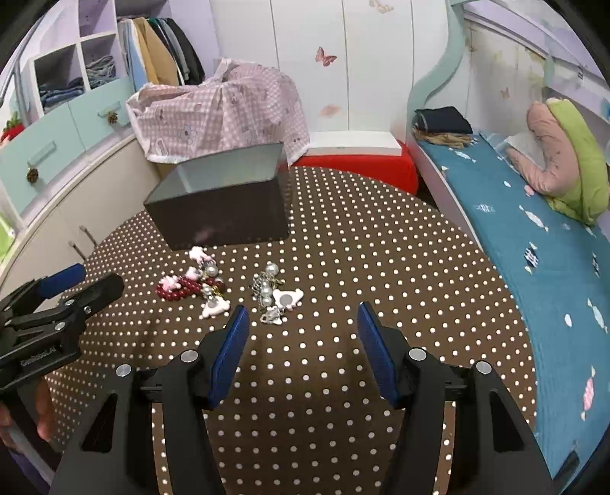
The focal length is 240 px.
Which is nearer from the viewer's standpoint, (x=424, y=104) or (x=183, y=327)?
(x=183, y=327)

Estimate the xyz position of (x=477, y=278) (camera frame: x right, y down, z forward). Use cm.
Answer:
(16.0, 2.3, 16.9)

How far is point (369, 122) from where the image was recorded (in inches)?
50.67

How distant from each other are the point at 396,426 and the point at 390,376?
3.19 inches

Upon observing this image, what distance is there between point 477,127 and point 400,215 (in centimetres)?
160.3

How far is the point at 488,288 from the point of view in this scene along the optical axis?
0.160m

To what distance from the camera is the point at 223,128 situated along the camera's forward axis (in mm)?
661

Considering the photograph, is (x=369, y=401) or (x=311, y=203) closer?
(x=369, y=401)

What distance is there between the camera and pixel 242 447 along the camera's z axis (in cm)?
10.8

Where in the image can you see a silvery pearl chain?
(267,291)

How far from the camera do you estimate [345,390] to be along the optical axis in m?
0.130

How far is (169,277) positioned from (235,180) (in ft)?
0.361

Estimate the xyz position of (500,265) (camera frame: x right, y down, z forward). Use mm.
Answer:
(559, 32, 486)

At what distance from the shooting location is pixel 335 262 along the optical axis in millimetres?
205

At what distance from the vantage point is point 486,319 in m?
0.142

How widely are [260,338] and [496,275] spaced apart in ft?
0.725

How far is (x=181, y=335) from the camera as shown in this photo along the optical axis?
0.558 feet

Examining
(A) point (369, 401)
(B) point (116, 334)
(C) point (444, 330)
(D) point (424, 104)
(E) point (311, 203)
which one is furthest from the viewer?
(D) point (424, 104)
